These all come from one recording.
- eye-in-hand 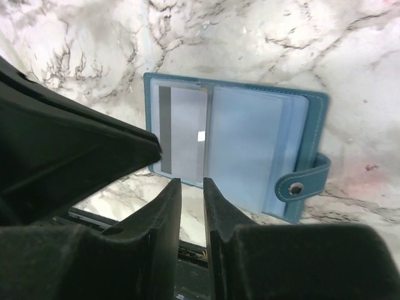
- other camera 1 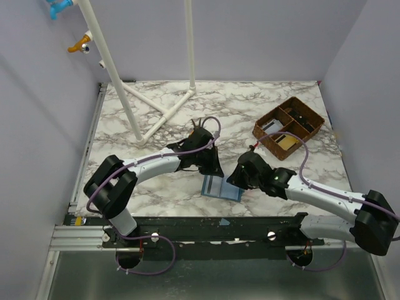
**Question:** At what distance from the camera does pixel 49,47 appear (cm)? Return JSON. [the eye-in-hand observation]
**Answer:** {"result_cm": 29.8}

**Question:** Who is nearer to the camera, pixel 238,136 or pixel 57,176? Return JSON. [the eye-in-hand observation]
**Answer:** {"result": "pixel 57,176"}

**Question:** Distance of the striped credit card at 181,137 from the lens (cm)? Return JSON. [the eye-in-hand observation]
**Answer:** {"result_cm": 22.6}

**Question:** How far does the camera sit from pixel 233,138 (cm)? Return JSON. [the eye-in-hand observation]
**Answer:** {"result_cm": 19.7}

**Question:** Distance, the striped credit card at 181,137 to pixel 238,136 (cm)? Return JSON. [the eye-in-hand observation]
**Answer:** {"result_cm": 5.7}

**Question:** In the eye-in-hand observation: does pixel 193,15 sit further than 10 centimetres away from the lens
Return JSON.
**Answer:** {"result": true}

